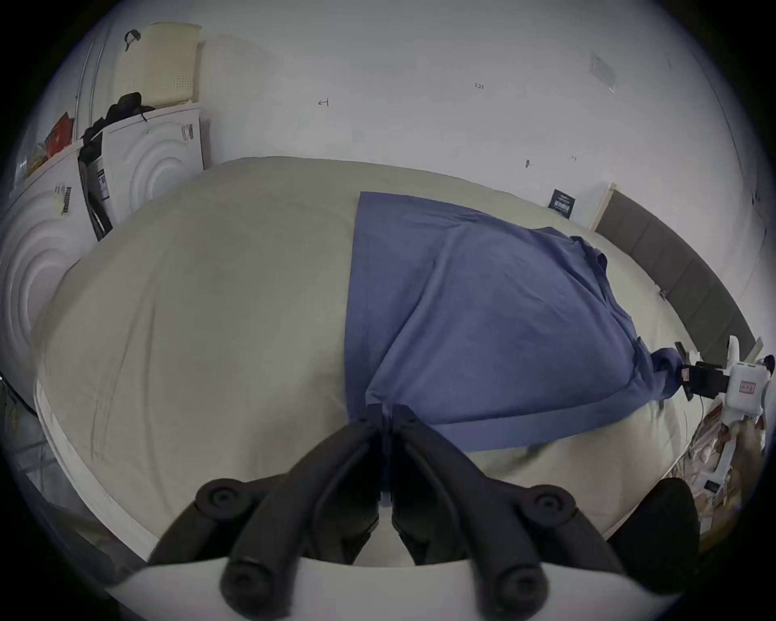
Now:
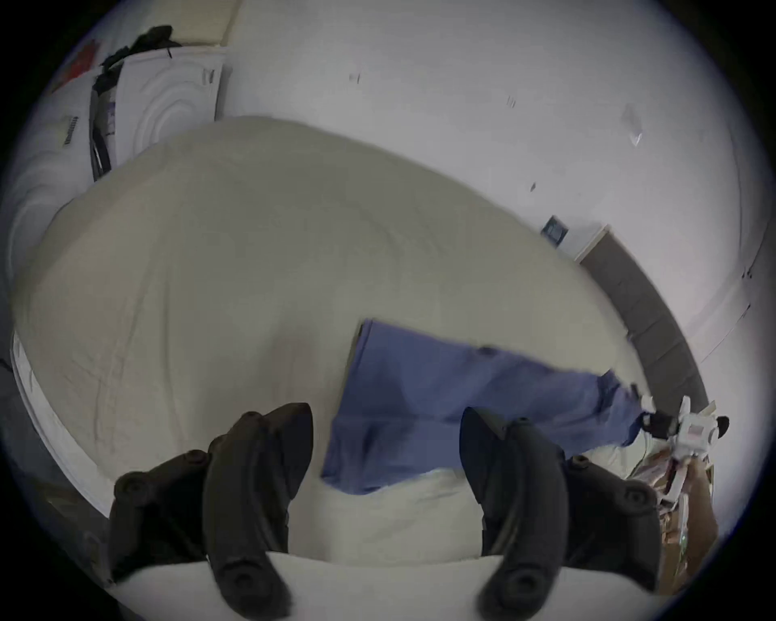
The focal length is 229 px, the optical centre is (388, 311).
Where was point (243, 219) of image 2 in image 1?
[223, 247]
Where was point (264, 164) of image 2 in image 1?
[247, 197]
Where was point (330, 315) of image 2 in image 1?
[304, 319]
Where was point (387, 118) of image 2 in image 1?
[364, 131]
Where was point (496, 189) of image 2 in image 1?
[490, 175]
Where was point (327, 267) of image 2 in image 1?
[303, 273]
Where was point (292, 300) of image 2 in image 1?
[264, 310]
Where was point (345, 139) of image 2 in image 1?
[330, 162]
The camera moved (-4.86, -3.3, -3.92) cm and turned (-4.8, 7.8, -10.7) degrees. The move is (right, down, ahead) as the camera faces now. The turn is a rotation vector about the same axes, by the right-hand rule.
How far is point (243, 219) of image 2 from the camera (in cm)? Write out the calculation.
Same point in image 1: (223, 247)
Lens distortion: too large to triangulate
Depth by eye ≈ 27.4 cm
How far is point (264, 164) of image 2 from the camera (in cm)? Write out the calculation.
Same point in image 1: (247, 197)
Lens distortion: too large to triangulate
Depth by eye ≈ 40.0 cm
